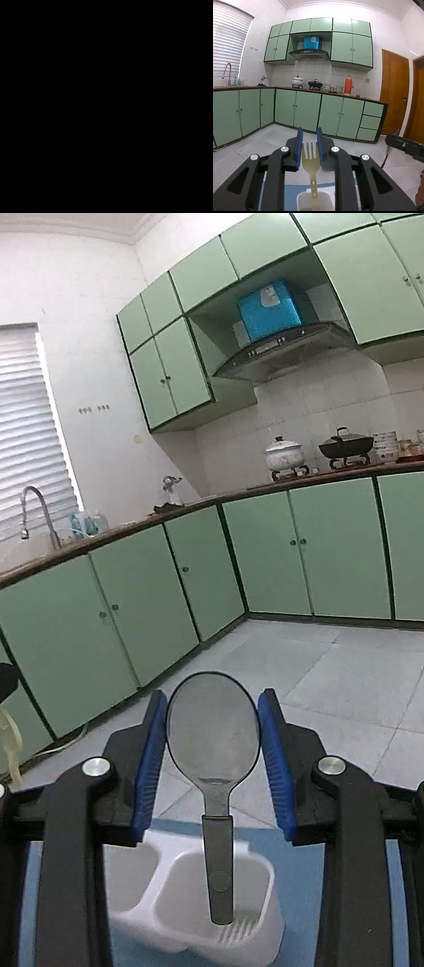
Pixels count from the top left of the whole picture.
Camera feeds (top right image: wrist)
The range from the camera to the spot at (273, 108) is 6 feet.
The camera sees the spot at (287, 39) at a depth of 6 feet.
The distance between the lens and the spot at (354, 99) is 5 feet.
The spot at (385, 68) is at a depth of 6 feet.
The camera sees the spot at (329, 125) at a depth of 6 feet.
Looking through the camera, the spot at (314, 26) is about 5 feet away.
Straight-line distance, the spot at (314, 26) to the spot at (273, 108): 6 feet.
